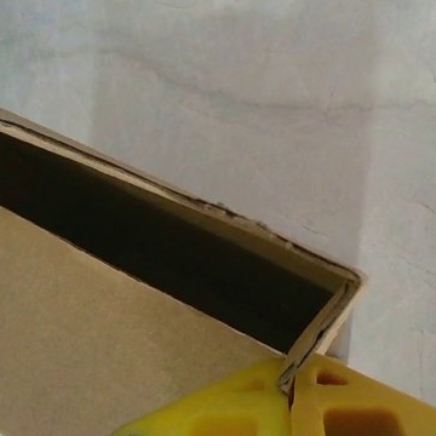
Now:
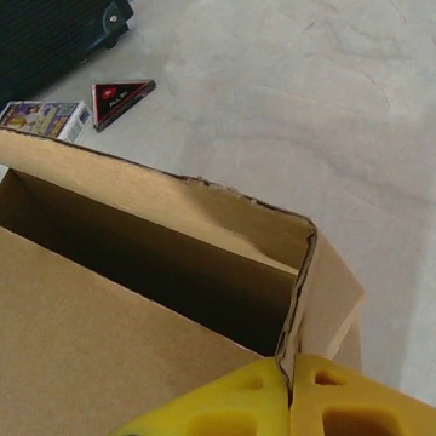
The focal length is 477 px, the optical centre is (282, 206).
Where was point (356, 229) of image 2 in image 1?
[194, 146]
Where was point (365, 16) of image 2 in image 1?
out of view
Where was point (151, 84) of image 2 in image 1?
out of view
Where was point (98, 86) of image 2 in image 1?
out of view
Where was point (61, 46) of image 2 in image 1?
out of view
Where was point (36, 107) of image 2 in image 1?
out of view
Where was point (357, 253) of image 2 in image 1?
[198, 171]
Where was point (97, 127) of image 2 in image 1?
out of view
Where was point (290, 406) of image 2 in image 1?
on the gripper
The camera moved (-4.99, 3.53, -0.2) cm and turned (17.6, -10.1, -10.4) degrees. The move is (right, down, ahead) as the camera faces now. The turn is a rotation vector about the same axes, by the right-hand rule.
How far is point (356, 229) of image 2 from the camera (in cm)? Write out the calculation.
Match in image 1: (194, 146)
Lens distortion: small
With the camera's turn undone = (194, 146) rotated by (-17.6, 10.1, 10.4) degrees = (278, 286)
Disparity in x = 278 - 356 = -78 px
Pixels from centre = 278 - 282 = -4 px
Depth = (focal length · move right - pixels from centre · move ahead) / disparity = (477 · (-4.99) - (-4) · (-0.2)) / (-78) = (-2380.23 - 0.8) / (-78) = -2381.03 / (-78) = 30.5 cm
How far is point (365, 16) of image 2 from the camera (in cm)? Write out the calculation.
Match in image 1: out of view, so can't triangulate
Depth ≈ 42.8 cm
